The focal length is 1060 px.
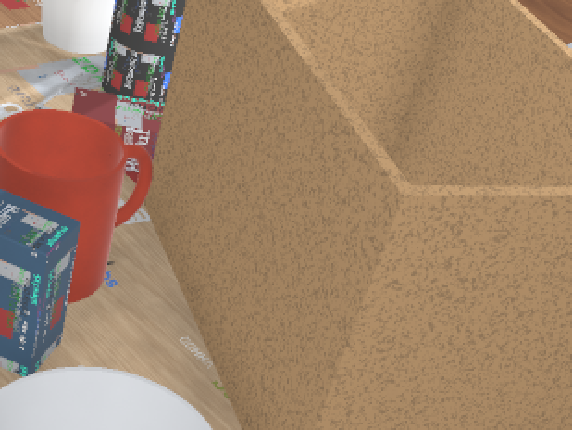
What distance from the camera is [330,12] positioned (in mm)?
746

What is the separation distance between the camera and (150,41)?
0.87 m

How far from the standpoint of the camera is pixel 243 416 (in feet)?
2.06

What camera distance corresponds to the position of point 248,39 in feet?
2.02

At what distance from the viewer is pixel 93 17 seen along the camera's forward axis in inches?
37.26

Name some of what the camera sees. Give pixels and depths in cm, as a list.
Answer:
- jar (147, 19): 86.0 cm

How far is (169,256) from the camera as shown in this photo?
748 millimetres

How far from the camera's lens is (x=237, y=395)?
636 mm
